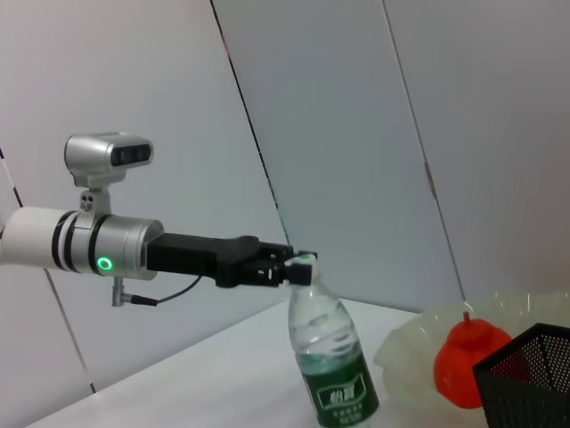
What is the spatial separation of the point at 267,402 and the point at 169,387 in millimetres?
205

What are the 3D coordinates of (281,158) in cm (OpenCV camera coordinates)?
(-1.6, -9.9, 93.3)

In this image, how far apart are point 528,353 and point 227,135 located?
2.241 feet

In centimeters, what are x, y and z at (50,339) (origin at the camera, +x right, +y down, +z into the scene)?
(-37.2, 19.2, 84.1)

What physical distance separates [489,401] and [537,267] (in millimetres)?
267

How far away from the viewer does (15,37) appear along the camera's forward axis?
2.654 feet

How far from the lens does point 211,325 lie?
957 mm

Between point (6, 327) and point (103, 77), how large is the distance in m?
0.411

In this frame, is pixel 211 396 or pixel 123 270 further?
pixel 211 396

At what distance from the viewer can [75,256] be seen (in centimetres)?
50.8

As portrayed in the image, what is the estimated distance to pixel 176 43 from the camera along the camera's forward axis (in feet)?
3.016

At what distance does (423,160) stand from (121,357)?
0.580 meters

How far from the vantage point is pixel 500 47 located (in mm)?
523

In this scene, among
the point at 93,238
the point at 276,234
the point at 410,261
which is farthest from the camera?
the point at 276,234

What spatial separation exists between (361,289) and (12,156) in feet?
1.869

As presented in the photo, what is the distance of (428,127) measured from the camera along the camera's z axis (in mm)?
632

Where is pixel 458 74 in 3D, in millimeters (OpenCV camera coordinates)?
(176, -148, 573)

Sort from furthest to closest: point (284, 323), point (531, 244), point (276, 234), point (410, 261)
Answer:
point (276, 234)
point (284, 323)
point (410, 261)
point (531, 244)

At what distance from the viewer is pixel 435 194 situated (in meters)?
0.662

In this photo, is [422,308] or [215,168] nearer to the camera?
[422,308]

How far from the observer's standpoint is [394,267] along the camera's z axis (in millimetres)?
782

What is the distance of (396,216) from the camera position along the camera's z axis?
737mm

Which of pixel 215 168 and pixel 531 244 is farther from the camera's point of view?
pixel 215 168
